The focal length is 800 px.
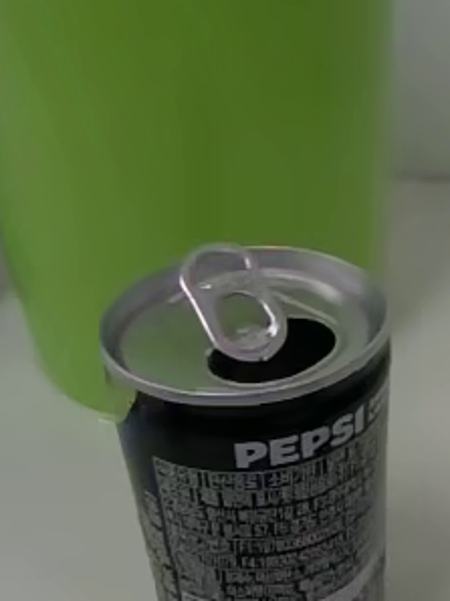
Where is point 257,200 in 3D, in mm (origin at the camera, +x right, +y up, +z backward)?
(10, 30, -251)

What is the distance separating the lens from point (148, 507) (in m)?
0.144

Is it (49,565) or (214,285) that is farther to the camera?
(49,565)

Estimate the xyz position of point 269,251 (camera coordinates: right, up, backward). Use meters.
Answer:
(0.009, 0.009, -0.161)

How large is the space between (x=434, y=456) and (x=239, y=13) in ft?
0.476

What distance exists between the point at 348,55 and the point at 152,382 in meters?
0.155

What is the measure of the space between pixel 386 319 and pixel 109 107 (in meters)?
0.127

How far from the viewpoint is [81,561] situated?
0.228m

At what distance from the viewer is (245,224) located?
0.828ft

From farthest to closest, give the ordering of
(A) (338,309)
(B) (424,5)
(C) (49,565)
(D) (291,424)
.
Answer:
(B) (424,5) → (C) (49,565) → (A) (338,309) → (D) (291,424)

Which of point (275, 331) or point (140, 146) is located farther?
point (140, 146)

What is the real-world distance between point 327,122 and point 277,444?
15.0cm

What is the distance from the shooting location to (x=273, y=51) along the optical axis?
233 millimetres

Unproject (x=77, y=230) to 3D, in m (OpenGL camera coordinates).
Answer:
(-0.046, 0.021, -0.256)

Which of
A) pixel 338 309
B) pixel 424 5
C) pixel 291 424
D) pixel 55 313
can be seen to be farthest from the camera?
pixel 424 5

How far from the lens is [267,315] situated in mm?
147

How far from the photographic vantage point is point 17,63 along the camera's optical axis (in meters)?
0.235

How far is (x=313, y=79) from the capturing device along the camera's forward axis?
0.797ft

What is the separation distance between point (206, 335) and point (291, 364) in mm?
17

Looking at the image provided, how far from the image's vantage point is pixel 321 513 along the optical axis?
134 millimetres

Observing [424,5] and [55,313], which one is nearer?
[55,313]

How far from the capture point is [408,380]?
29.4 centimetres

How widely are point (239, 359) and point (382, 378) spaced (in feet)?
0.082
